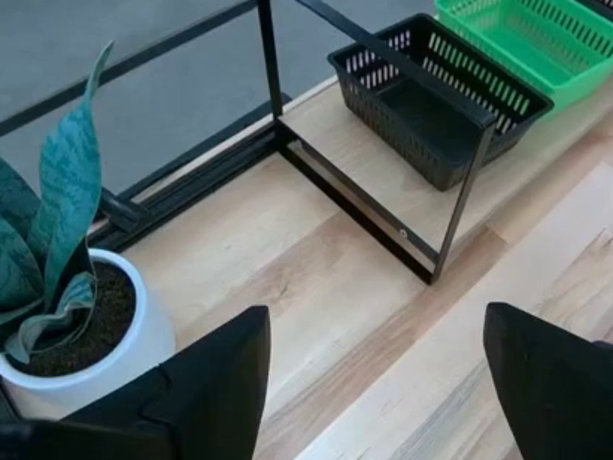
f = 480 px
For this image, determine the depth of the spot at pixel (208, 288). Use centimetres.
40.4 cm.
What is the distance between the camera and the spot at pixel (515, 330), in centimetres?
8.8 cm.
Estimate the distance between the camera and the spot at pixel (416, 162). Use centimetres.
39.9 cm.
